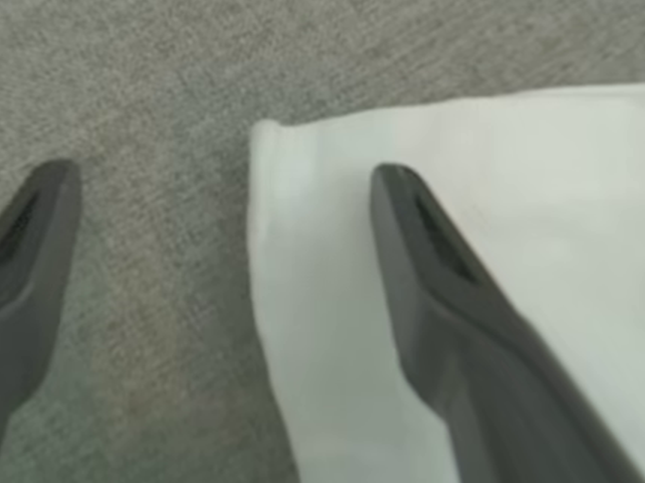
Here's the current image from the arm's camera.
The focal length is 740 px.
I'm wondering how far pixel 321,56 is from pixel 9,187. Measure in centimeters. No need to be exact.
6 cm

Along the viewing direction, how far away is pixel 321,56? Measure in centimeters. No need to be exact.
12 cm

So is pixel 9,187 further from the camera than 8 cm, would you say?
yes

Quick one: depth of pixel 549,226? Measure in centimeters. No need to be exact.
12 cm

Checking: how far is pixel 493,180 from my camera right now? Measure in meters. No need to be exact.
0.12 m

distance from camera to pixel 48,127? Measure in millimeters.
112 mm

